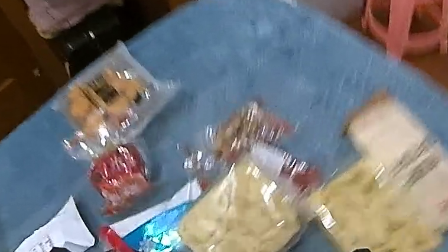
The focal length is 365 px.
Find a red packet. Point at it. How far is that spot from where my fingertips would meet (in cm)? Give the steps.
Where the fingertips would meet: at (205, 250), depth ≈ 13.1 cm
Red packet: at (124, 175), depth ≈ 28.2 cm
Ahead = object depth - fingertip depth = 28.2 - 13.1 = 15.1 cm
Right of the fingertips ≈ -6.5 cm
Down from the fingertips ≈ -2.0 cm
Straight-line distance = √(ahead² + right² + down²) = √(15.1² + (-6.5)² + (-2.0)²) = 16.6 cm
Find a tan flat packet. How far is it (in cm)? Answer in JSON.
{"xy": [416, 163], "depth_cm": 24.3}
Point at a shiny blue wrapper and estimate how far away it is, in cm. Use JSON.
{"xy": [159, 237], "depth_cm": 26.4}
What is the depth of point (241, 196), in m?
0.229
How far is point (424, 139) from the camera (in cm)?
25.2
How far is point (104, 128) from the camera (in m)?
0.311
